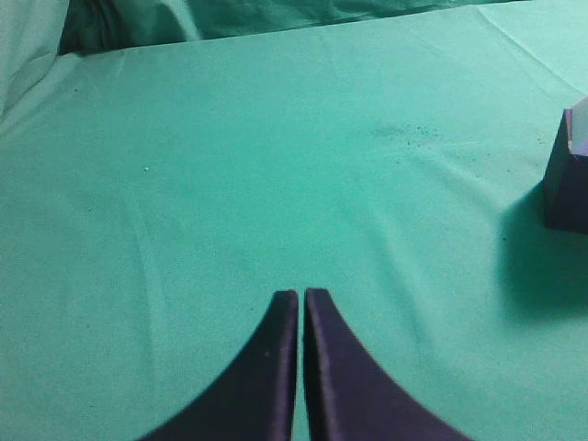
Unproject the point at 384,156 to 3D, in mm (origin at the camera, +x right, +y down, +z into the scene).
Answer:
(80, -43, 401)

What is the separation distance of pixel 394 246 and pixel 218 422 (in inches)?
10.48

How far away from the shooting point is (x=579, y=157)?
28.2cm

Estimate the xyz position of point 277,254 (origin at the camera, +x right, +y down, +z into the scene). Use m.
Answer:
(-0.012, 0.035, 0.323)

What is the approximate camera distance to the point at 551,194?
0.314 meters

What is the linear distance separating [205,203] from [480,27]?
44.6 centimetres

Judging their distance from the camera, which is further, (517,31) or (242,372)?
(517,31)

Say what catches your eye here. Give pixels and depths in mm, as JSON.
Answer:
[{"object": "pyramid", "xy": [579, 129], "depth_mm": 300}]

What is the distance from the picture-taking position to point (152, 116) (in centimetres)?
49.8

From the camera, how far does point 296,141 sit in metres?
0.433

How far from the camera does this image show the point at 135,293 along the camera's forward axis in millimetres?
311

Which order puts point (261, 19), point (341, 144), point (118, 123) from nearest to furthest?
1. point (341, 144)
2. point (118, 123)
3. point (261, 19)

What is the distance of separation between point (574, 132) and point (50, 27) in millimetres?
617

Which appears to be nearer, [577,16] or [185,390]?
[185,390]

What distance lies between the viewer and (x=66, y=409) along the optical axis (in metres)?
0.251

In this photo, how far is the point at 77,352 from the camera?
279mm

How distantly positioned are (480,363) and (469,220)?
116 millimetres

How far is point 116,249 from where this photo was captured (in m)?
0.345
